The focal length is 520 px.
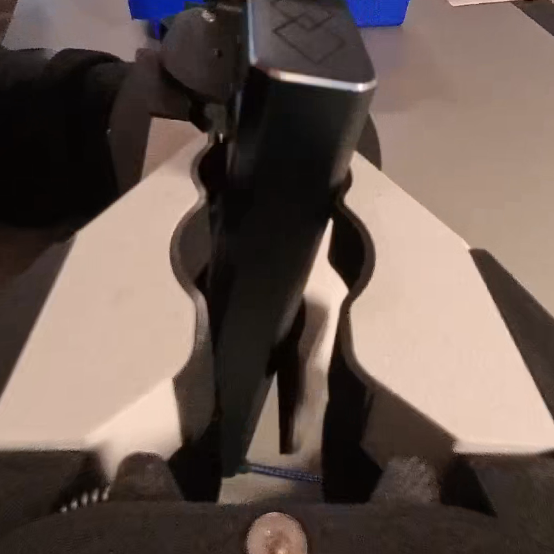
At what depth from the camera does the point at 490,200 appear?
36.4 centimetres

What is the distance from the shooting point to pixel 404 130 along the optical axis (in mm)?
413

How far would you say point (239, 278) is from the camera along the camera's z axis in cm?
12.8

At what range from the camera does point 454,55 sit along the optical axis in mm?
485

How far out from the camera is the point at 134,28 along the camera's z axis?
522 mm

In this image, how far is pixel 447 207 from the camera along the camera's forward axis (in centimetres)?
36.0

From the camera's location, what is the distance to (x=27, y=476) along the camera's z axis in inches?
2.55
